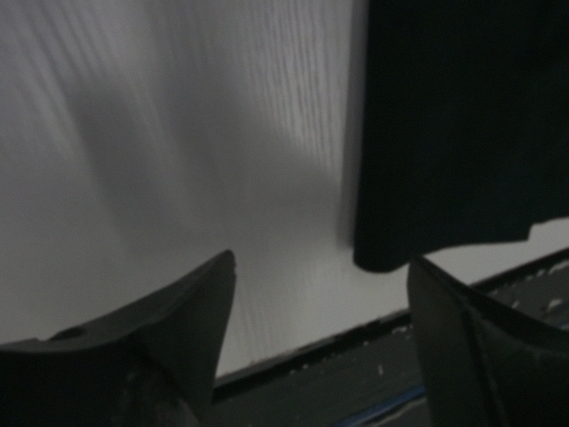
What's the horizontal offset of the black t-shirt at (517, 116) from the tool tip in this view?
Right: 0.095 m
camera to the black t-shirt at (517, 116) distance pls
0.185 m
